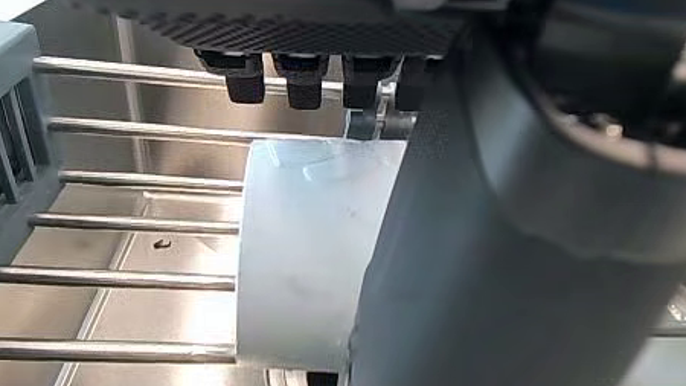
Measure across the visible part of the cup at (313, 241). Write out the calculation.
Actual size ≈ 6.4 cm
Opposite edges: (295, 368), (328, 137)
Size in pixels = √((328 − 295)² + (368 − 137)²) = 233 px
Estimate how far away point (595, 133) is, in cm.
4.2
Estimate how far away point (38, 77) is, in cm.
20.8
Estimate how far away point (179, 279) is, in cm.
17.0
